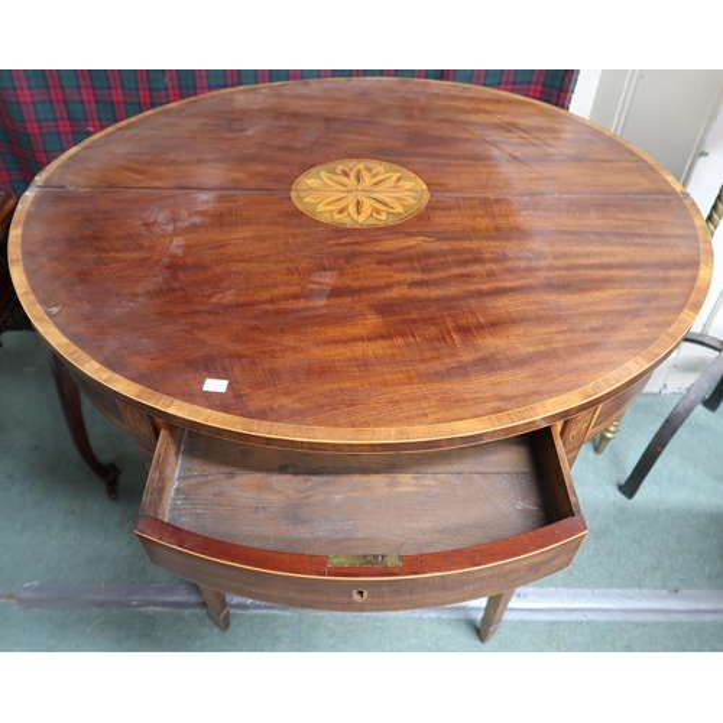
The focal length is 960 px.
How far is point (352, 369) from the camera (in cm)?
126.9
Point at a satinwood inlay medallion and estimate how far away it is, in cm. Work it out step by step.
Pixel: (360, 193)
Edges: (291, 193), (428, 194)
Span in pixels = √((428 - 291)² + (194 - 193)²) = 137 px
Actual span ≈ 22.2 cm
Depth = focal length × actual span / span in pixels = 960 × 22.2 / 137 = 155.6 cm
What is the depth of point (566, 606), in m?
1.714
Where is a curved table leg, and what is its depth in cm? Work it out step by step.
Pixel: (80, 427)
Edges: (51, 353), (113, 498)
Span in pixels = √((113 - 51)² + (498 - 353)²) = 158 px
Actual span ≈ 27.7 cm
Depth = focal length × actual span / span in pixels = 960 × 27.7 / 158 = 168.3 cm
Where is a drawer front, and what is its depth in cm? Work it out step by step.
Pixel: (362, 522)
Edges: (136, 522), (583, 522)
Span in pixels = 583 - 136 = 447 px
Actual span ≈ 61.6 cm
Depth = focal length × actual span / span in pixels = 960 × 61.6 / 447 = 132.3 cm
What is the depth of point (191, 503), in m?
1.337
